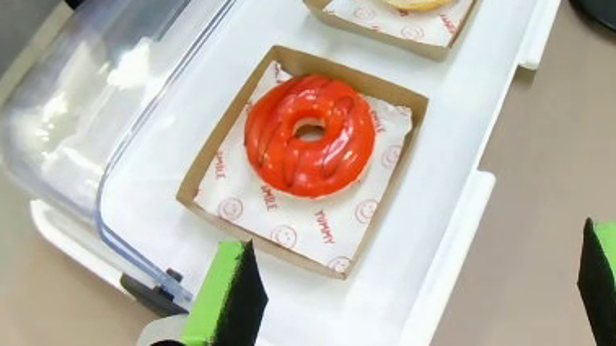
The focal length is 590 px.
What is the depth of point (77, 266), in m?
0.39
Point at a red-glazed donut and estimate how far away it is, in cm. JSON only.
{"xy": [303, 168], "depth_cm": 39.0}
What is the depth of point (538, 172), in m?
0.42
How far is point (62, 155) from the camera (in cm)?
29.1
